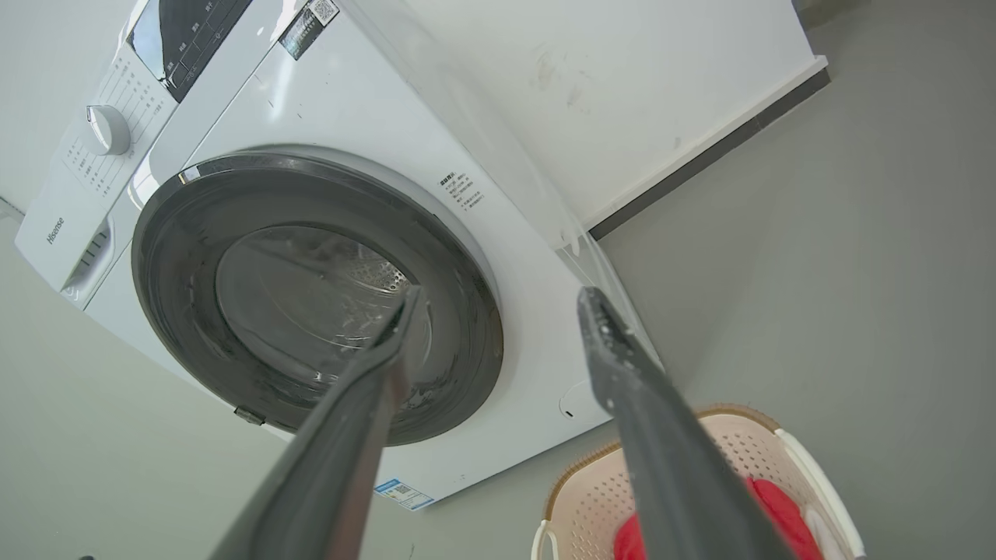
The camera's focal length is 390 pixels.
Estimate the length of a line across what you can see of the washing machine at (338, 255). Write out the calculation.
True size ≈ 85.9 cm
Opposite edges: (97, 72), (575, 435)
Apparent size = sqrt((575 - 97)^2 + (435 - 72)^2) = 600 px
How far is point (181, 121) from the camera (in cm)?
43.4
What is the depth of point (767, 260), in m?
0.710
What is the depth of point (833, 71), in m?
0.934
